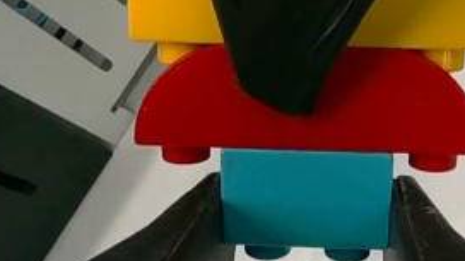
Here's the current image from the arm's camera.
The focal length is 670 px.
**Question:** What would you say the width of the teal-blue lego near 286,198 is?
**Answer:** about 1.8 cm

**Question:** how long the teal-blue lego near 286,198 in real life
**Answer:** about 3.1 cm

**Question:** In the actual world, the yellow lego near 433,7 is how far from the teal-blue lego near 286,198?
**Answer:** about 4.4 cm

**Question:** Find the distance between the teal-blue lego near 286,198 and the camera.
**Answer:** about 12.4 cm

